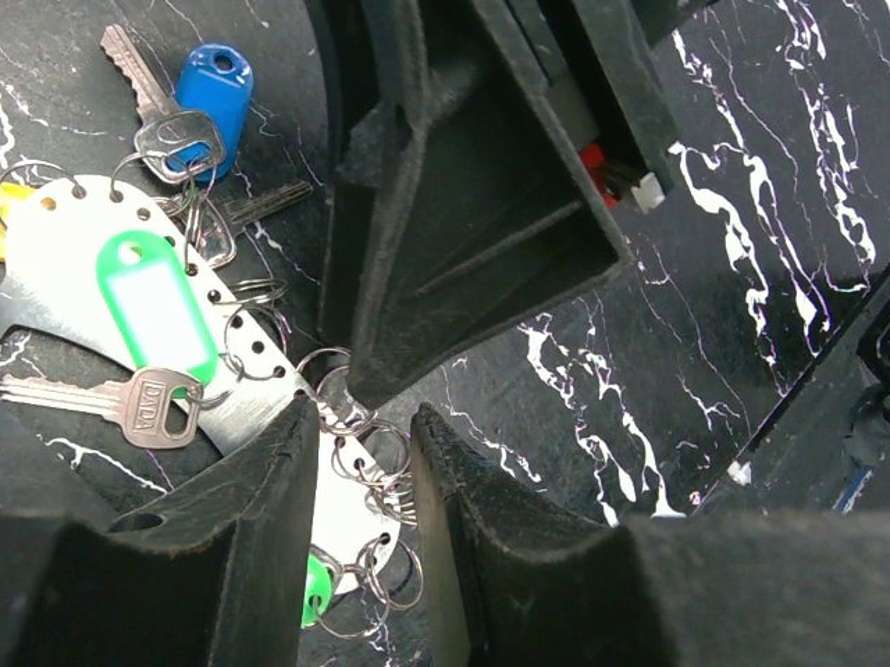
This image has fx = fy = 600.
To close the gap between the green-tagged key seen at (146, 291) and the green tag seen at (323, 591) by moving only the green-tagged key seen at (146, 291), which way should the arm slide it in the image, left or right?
Right
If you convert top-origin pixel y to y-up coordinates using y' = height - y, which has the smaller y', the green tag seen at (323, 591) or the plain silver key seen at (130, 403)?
The green tag
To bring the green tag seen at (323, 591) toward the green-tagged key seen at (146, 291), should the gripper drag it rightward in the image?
No
